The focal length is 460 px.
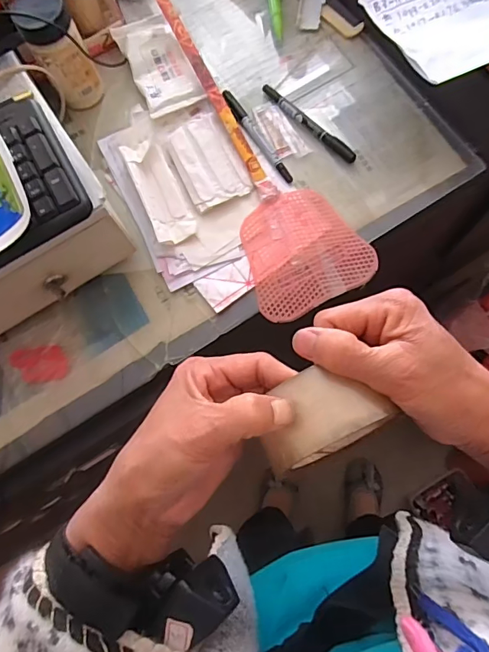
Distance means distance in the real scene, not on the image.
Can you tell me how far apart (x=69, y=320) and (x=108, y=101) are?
0.271 meters

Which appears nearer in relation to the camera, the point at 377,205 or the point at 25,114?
the point at 25,114

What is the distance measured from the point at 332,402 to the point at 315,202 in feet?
1.011

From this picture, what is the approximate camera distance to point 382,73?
535 mm

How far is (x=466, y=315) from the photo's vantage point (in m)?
1.015

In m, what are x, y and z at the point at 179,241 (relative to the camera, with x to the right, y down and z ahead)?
(-0.070, -0.090, 0.494)

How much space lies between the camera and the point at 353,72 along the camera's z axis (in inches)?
21.29

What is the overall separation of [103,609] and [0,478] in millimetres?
291

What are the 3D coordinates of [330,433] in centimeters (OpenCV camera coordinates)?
(4.5, 5.6, 24.3)

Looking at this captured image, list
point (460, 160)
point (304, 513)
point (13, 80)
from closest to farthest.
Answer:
point (13, 80), point (460, 160), point (304, 513)

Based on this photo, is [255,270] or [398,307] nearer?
[398,307]

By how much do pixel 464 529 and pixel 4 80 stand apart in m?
0.522

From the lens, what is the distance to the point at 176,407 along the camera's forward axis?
0.249 m

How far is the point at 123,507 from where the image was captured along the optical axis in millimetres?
236

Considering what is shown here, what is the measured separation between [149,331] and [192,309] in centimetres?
5.0

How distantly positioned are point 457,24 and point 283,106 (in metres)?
0.184

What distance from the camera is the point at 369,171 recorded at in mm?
512

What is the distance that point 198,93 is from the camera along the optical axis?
53.4 centimetres

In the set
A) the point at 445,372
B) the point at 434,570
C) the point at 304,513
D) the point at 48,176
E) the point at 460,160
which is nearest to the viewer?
the point at 445,372

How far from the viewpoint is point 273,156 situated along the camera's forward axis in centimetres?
51.5

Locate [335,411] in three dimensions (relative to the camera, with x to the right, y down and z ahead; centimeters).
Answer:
(4.8, 4.5, 24.4)

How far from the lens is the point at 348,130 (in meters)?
0.525

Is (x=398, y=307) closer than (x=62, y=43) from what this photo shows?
Yes
